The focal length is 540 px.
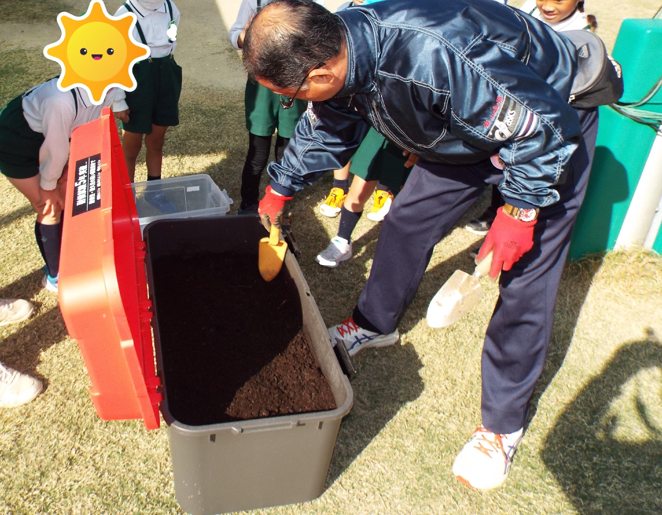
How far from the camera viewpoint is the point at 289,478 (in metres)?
1.68

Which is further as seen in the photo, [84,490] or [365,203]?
[365,203]

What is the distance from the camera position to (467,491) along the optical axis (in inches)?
75.8

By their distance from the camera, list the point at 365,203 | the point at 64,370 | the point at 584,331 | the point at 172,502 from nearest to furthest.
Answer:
the point at 172,502 → the point at 64,370 → the point at 584,331 → the point at 365,203

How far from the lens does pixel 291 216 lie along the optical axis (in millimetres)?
3246

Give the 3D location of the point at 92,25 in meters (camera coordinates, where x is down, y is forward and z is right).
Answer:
(-0.70, 1.61, -0.72)

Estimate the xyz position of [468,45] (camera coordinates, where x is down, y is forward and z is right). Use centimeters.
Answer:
(-51, 129, 33)

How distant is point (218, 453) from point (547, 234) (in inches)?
46.6

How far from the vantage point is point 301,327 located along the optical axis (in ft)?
7.25

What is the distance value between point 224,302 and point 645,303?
2.17m

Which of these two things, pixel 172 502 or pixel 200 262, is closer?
pixel 172 502

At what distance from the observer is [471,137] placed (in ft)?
4.59

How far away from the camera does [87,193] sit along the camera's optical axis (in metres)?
1.55

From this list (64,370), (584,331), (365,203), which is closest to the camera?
(64,370)

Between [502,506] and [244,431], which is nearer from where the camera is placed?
[244,431]

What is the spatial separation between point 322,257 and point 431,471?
1.27 metres

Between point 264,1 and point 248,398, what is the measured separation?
6.26 ft

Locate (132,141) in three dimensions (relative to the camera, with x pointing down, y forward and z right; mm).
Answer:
(-626, 2883, -1071)

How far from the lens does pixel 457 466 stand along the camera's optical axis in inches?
77.3

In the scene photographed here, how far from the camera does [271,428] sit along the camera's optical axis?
1.44 metres

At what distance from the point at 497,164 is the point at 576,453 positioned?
1.23m

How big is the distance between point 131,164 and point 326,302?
4.53ft

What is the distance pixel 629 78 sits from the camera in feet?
8.29
